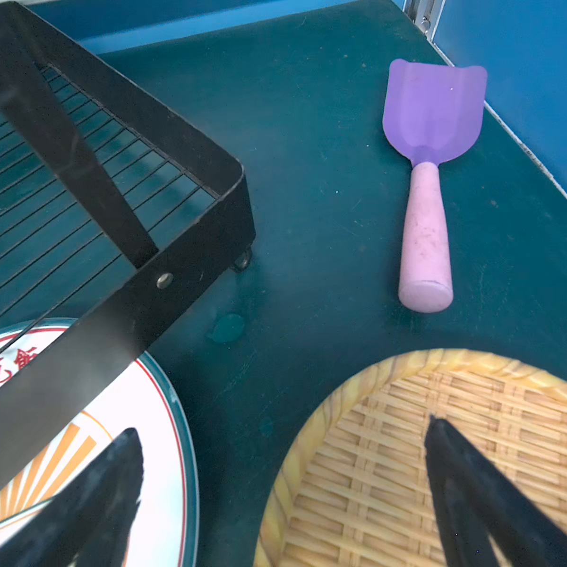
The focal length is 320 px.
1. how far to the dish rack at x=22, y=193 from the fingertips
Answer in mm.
That's about 253 millimetres.
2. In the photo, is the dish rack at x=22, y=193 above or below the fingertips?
The dish rack at x=22, y=193 appears above the fingertips in the photo.
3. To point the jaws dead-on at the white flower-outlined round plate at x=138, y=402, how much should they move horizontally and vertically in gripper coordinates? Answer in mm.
It's 66 millimetres to the left and 41 millimetres down.
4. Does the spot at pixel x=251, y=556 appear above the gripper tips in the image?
No.
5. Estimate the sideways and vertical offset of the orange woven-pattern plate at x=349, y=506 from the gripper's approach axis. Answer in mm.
Aligning the claw with the orange woven-pattern plate at x=349, y=506 in the gripper's own frame takes 32 millimetres to the right and 59 millimetres down.
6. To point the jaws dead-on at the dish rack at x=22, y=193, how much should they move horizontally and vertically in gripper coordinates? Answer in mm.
Aligning the claw with the dish rack at x=22, y=193 in the end effector's frame takes 185 millimetres to the left and 22 millimetres up.
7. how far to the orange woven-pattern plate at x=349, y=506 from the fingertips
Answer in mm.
That's about 68 millimetres.
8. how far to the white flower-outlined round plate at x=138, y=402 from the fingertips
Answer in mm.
That's about 92 millimetres.
